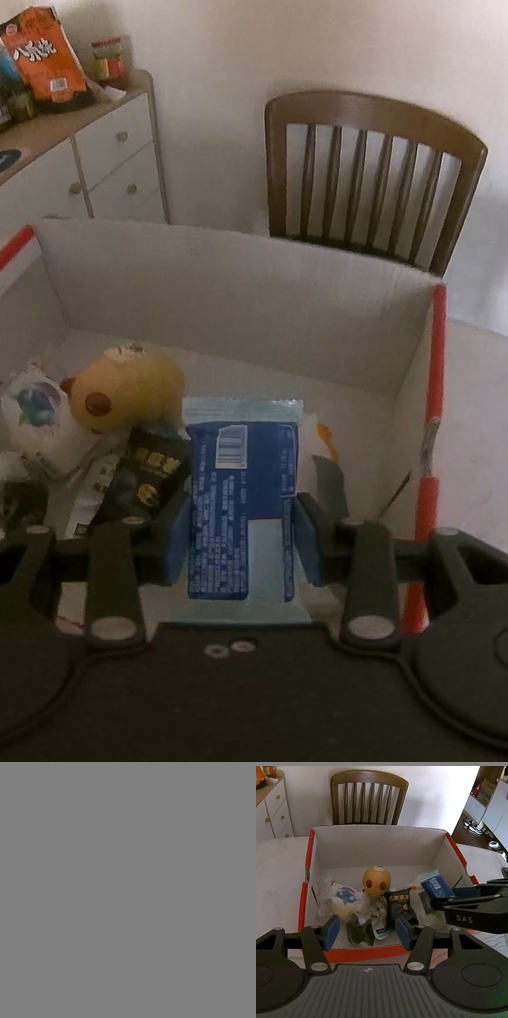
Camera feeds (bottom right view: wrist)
**Width of the yellow round toy at column 377, row 882 greater than 2.2 cm? (yes/no)**
yes

**how far away is the blue snack packet at column 435, row 886 from the camera in this shot**
23 cm

**What's the depth of the red-edged white cardboard box at column 308, row 864 in this frame?**
22 cm

